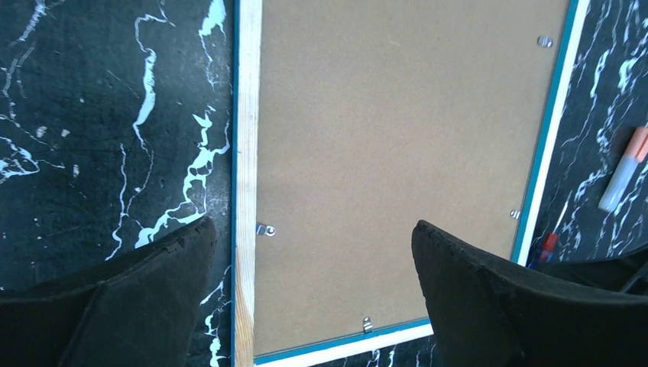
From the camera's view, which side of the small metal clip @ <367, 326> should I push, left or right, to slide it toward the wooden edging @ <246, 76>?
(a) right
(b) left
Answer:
a
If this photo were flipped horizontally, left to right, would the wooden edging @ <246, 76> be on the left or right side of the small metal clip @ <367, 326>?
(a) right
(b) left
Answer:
a
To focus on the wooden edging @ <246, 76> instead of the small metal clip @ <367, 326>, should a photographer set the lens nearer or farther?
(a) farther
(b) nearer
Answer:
b
